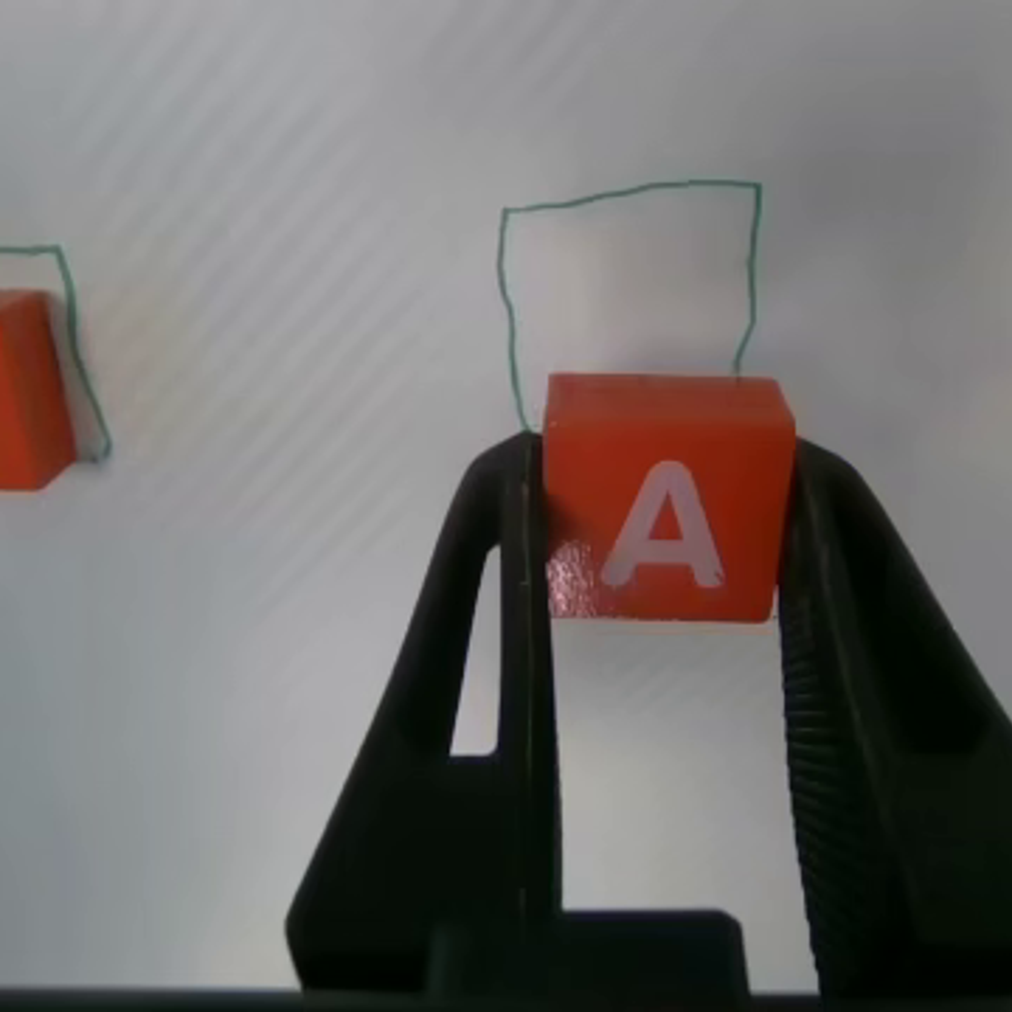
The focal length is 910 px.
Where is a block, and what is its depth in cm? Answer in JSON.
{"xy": [664, 445], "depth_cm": 10.6}
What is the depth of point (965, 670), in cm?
8.4
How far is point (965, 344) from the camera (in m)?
0.160
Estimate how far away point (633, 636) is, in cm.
18.1
